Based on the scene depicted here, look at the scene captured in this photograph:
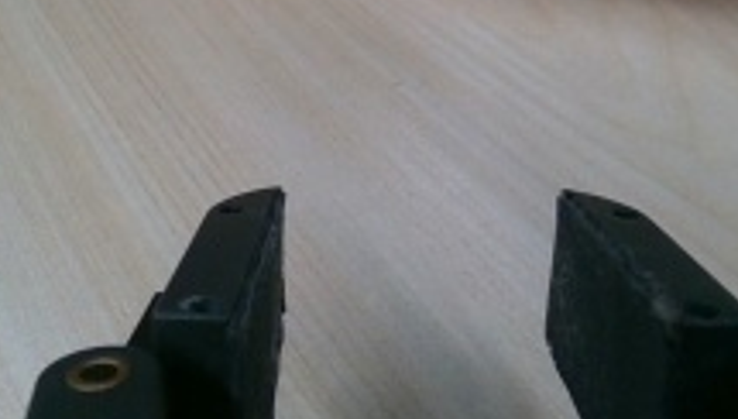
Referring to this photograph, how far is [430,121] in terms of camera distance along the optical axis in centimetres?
15.4

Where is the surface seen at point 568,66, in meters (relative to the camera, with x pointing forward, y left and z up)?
(0.159, -0.042, 0.030)

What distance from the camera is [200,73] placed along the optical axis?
0.165m

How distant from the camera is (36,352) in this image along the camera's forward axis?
0.133 metres

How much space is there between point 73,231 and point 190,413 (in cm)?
8.6

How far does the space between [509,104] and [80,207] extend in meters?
0.090

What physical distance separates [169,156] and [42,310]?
39 mm

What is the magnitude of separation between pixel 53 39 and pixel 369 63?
76 millimetres

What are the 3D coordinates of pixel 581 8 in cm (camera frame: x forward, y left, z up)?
(16.7, -4.7, 4.5)

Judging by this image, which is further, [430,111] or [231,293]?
[430,111]

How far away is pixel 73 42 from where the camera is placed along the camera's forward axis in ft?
0.565

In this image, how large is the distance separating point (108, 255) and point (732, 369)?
11.1cm

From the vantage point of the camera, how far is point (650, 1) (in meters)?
0.167

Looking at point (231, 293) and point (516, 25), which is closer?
point (231, 293)

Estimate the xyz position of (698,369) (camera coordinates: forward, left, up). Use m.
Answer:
(0.069, -0.030, -0.014)

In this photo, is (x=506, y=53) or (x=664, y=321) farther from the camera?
(x=506, y=53)

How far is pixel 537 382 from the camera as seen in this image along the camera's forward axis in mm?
125

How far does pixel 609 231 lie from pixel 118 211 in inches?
3.91

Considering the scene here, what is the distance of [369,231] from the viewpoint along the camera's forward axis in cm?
14.2

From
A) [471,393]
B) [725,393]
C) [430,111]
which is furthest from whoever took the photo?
[430,111]

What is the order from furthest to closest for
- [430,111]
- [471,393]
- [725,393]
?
[430,111] → [471,393] → [725,393]

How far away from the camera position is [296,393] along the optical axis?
0.416 ft

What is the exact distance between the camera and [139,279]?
0.458 feet
